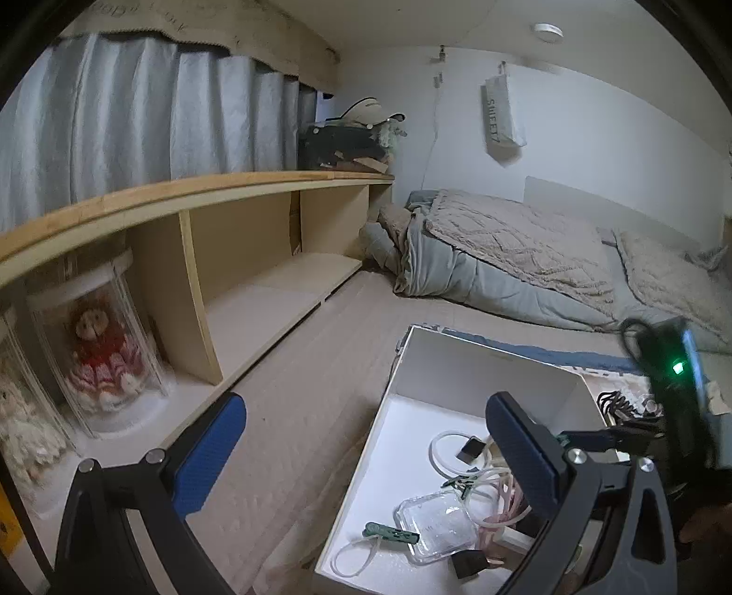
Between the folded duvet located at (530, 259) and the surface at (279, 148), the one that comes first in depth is the folded duvet located at (530, 259).
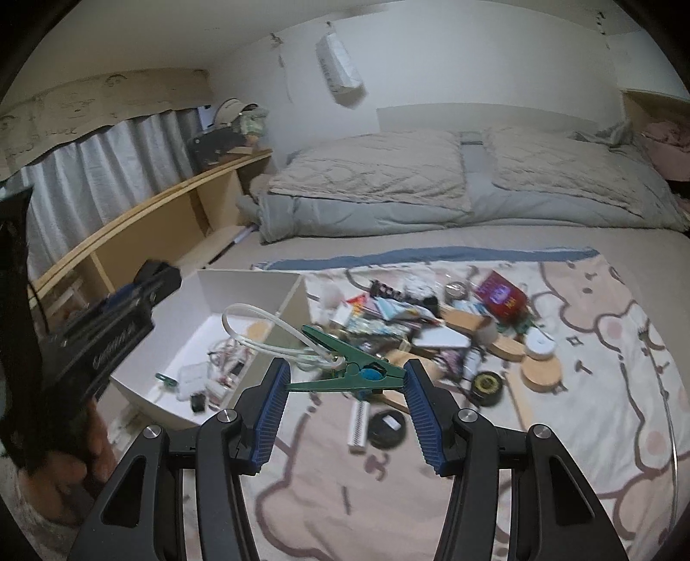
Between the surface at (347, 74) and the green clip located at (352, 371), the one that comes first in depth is the green clip located at (352, 371).
